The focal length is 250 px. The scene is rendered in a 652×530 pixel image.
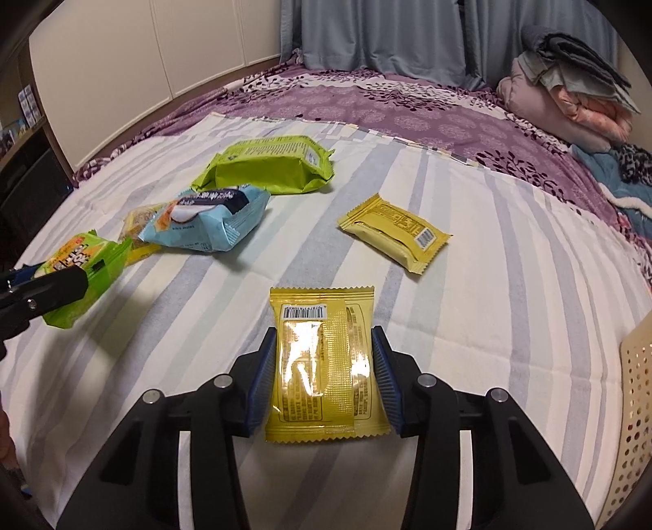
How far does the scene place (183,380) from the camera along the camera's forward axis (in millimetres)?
123

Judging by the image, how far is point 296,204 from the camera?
0.730 ft

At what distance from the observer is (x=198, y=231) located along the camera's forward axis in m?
0.165

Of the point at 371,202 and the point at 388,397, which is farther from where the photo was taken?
the point at 371,202

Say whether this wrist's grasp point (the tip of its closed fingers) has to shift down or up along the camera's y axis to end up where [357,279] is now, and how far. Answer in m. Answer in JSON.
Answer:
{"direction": "up", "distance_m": 0.030}

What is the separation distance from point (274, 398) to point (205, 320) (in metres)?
0.081

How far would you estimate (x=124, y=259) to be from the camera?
0.113 metres

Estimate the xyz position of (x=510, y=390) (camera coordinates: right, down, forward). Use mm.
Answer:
(112, 73, 107)

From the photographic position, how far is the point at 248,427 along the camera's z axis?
0.205 ft

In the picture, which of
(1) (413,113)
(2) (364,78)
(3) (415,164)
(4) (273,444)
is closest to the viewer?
(4) (273,444)

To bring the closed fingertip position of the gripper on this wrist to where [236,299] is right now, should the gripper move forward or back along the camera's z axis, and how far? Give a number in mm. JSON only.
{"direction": "forward", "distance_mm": 30}

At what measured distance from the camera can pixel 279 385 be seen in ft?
0.323

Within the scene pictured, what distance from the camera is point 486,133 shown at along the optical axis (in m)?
0.528

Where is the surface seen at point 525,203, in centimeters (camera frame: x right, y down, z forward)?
(25.8, -8.4, 23.8)

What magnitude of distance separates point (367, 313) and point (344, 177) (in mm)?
175

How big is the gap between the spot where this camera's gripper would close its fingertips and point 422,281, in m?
0.078

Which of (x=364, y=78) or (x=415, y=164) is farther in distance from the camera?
(x=364, y=78)

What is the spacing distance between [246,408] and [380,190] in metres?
0.220

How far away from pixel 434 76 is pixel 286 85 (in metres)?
0.701

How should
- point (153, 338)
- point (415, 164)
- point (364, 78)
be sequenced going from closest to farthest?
point (153, 338)
point (415, 164)
point (364, 78)

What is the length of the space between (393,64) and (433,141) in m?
0.851

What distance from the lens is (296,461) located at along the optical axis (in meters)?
0.097

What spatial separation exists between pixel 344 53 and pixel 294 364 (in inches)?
53.48

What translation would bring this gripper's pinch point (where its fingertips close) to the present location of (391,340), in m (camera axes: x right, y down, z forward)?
(0.037, 0.005, 0.008)

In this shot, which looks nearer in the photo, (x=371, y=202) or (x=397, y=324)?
(x=397, y=324)

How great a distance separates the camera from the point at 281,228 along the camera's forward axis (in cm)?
20.1

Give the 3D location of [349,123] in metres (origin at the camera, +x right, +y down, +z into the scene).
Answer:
(0.057, -0.342, 0.520)
